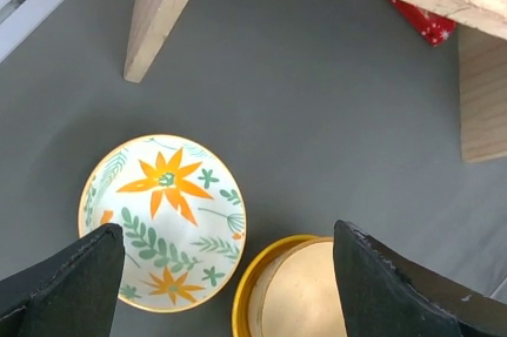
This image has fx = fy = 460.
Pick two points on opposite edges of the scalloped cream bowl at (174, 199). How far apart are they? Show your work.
True size ≈ 12.1 cm
Edges: (119, 146), (212, 295)
Apparent size = √((212 − 119)² + (295 − 146)²) = 176 px
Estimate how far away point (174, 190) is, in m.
0.36
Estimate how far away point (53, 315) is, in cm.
9.3
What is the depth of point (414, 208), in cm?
47.8
